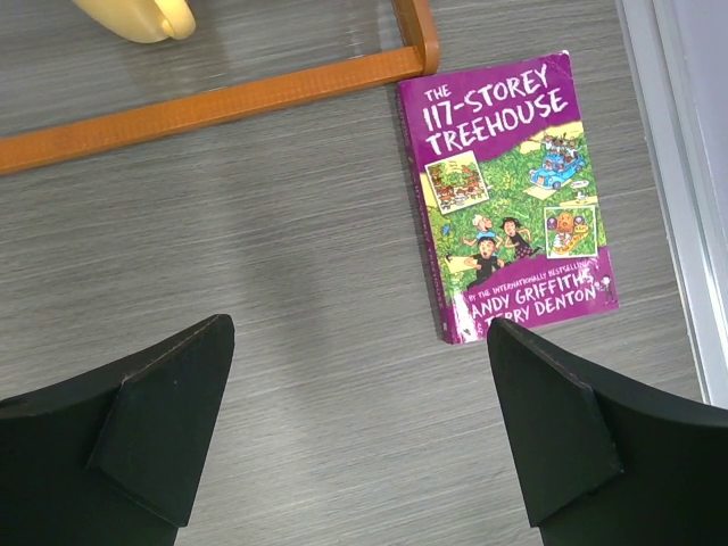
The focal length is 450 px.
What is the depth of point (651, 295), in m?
0.363
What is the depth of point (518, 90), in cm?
32.7
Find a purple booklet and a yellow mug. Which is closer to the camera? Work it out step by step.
Purple booklet: at (496, 141), depth ≈ 32.5 cm
Yellow mug: at (142, 22), depth ≈ 27.7 cm
Depths: 27.7 < 32.5
Closer to the camera: yellow mug
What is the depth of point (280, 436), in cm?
32.3
